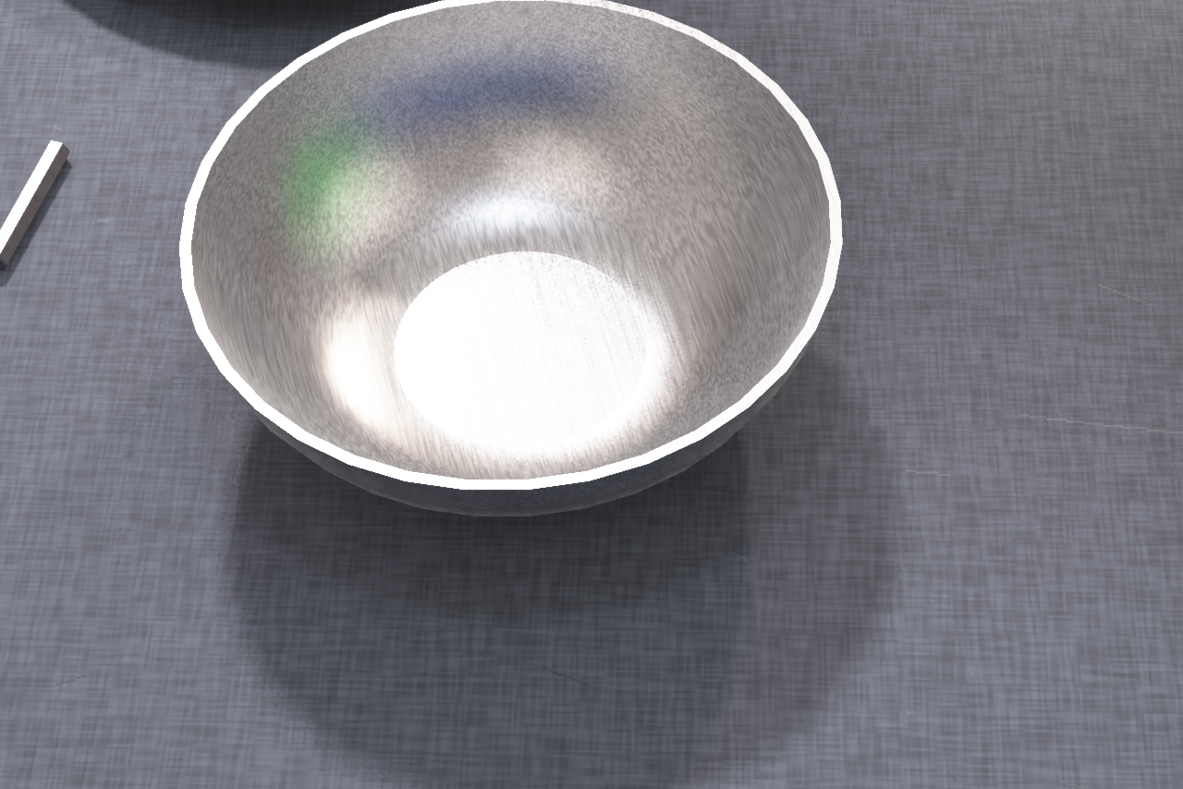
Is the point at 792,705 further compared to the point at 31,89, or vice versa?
the point at 31,89

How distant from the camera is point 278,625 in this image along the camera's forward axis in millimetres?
712

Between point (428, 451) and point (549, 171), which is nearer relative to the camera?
point (428, 451)

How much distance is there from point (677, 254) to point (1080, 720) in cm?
17.6

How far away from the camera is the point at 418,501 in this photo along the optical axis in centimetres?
68.3

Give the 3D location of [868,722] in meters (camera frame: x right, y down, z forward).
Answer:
(0.069, 0.081, 0.689)

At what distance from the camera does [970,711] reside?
690 mm

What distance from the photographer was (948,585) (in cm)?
71.3

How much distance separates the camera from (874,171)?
0.803 metres

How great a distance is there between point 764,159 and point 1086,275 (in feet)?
0.322

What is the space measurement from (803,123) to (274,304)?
151 mm

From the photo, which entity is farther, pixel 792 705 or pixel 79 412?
pixel 79 412

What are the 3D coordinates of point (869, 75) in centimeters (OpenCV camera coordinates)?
(8.3, -9.5, 82.7)

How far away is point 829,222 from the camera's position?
0.719m

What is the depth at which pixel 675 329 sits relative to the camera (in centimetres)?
76.2

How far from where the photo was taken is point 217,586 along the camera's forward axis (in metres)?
0.720

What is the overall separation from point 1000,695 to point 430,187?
0.723 feet
